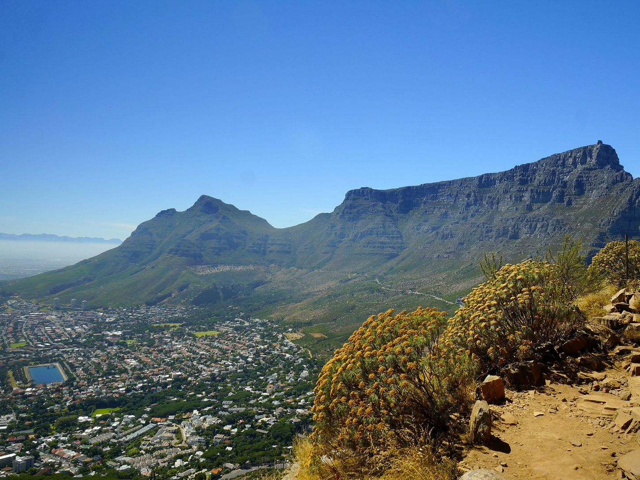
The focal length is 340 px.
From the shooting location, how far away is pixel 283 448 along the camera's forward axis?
1086 inches

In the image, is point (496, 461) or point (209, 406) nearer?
point (496, 461)

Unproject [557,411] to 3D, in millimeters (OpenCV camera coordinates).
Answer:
(3849, 2776, 5048)

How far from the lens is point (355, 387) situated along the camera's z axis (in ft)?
18.3

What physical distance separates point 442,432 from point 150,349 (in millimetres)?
79793

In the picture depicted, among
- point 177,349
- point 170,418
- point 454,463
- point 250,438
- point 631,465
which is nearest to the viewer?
point 631,465

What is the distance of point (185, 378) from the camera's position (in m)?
54.7

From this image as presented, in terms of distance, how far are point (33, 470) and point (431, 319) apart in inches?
1523

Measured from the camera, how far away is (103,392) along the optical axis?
50.0 metres

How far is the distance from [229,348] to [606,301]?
71195 millimetres

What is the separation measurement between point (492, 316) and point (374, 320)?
2474mm

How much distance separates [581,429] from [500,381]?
132 centimetres

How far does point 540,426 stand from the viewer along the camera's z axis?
4743mm

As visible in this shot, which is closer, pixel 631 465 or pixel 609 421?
pixel 631 465

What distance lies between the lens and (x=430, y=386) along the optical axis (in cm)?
585

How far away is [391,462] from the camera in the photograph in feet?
15.2

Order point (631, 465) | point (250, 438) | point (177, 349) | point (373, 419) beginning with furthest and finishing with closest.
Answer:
point (177, 349) → point (250, 438) → point (373, 419) → point (631, 465)

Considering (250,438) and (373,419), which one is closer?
(373,419)

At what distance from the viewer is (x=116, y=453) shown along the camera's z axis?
1291 inches

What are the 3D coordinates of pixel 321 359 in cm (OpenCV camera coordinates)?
(76, 2081, 5939)

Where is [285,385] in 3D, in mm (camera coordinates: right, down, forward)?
(-4424, 20322, 48407)

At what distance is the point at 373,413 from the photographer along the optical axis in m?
5.11

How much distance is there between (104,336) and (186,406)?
54434 millimetres
